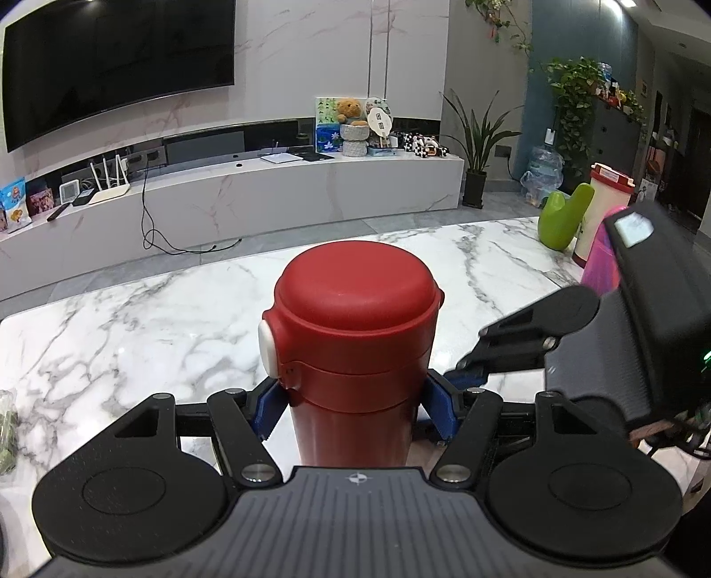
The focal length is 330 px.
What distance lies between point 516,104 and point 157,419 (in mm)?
2422

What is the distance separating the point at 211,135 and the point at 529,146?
206.1 centimetres

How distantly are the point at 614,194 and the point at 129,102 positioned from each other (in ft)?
5.249

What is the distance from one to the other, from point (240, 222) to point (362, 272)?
1352mm

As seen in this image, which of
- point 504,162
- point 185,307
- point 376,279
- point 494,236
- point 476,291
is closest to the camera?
point 376,279

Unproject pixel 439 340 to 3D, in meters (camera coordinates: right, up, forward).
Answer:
(0.084, -0.044, 0.332)

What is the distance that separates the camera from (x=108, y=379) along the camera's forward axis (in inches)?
10.14

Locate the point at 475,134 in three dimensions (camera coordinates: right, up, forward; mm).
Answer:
(659, 908, 1608)

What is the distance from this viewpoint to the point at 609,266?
1.221 feet

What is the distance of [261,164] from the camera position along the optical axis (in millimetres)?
1302

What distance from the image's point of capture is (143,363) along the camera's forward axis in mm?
281

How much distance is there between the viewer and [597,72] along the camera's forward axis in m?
1.564

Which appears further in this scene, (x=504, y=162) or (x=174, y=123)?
(x=504, y=162)

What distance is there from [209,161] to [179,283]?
1.208 meters

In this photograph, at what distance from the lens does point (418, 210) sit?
1.669 meters

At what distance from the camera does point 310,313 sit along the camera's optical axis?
9.5 cm

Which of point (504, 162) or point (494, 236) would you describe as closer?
point (494, 236)

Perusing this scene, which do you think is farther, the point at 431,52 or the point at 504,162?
the point at 504,162

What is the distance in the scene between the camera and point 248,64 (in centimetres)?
114.6

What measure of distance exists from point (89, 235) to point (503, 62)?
2.441 metres

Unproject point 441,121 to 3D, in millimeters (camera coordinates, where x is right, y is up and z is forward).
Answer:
(487, 1020, 1685)

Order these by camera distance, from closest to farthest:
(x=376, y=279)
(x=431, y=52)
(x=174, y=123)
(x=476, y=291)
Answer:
(x=376, y=279), (x=476, y=291), (x=174, y=123), (x=431, y=52)

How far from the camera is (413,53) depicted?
1.384m
